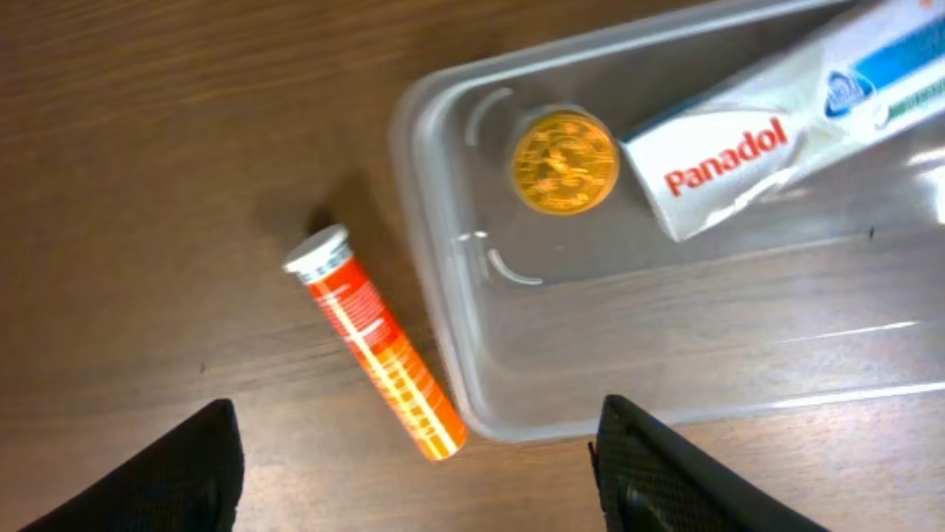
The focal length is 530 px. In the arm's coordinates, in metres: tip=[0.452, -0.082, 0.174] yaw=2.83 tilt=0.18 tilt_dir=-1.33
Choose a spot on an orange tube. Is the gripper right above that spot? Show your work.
Orange tube: at (321, 261)
Going straight down, the gripper lands at: (454, 196)
Offset right in the picture ≈ -0.062 m
Offset up in the picture ≈ -0.026 m
Picture right, in the arm's axes = (cos(yaw), sin(yaw)) = (cos(2.83), sin(2.83)) = (-0.952, 0.307)
Picture up, in the arm's axes = (-sin(yaw), cos(yaw)) = (-0.307, -0.952)
Move = offset right · picture right + offset up · picture up = -0.062 · (-0.952, 0.307) + (-0.026) · (-0.307, -0.952) = (0.067, 0.006) m
Target = tip + move = (0.452, -0.082) + (0.067, 0.006) = (0.519, -0.076) m
Distance to move = √(0.067² + 0.006²) = 0.067 m
Lined up (within 0.02 m)? 0.067 ≥ 0.02, so no
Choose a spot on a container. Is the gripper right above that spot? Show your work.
Container: at (769, 316)
Going straight down, the gripper lands at: (454, 196)
Offset right in the picture ≈ 0.165 m
Offset up in the picture ≈ -0.059 m
Picture right, in the arm's axes = (cos(yaw), sin(yaw)) = (cos(2.83), sin(2.83)) = (-0.952, 0.307)
Picture up, in the arm's axes = (-sin(yaw), cos(yaw)) = (-0.307, -0.952)
Move = offset right · picture right + offset up · picture up = 0.165 · (-0.952, 0.307) + (-0.059) · (-0.307, -0.952) = (-0.139, 0.107) m
Target = tip + move = (0.452, -0.082) + (-0.139, 0.107) = (0.313, 0.025) m
Distance to move = √((-0.139)² + 0.107²) = 0.175 m
Lined up (within 0.02 m)? 0.175 ≥ 0.02, so no
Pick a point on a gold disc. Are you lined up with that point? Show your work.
Gold disc: at (564, 154)
Going straight down, the gripper lands at: (454, 196)
Offset right in the picture ≈ 0.044 m
Offset up in the picture ≈ 0.030 m
Picture right, in the arm's axes = (cos(yaw), sin(yaw)) = (cos(2.83), sin(2.83)) = (-0.952, 0.307)
Picture up, in the arm's axes = (-sin(yaw), cos(yaw)) = (-0.307, -0.952)
Move = offset right · picture right + offset up · picture up = 0.044 · (-0.952, 0.307) + 0.030 · (-0.307, -0.952) = (-0.051, -0.015) m
Target = tip + move = (0.452, -0.082) + (-0.051, -0.015) = (0.401, -0.097) m
Distance to move = √((-0.051)² + (-0.015)²) = 0.053 m
Lined up (within 0.02 m)? 0.053 ≥ 0.02, so no
